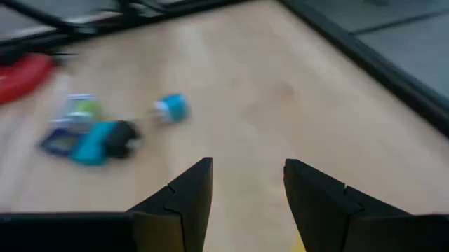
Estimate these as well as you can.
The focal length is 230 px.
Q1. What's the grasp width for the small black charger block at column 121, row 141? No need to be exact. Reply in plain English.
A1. My estimate is 5 cm.

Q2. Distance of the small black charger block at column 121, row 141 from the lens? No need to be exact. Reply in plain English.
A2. Close to 27 cm.

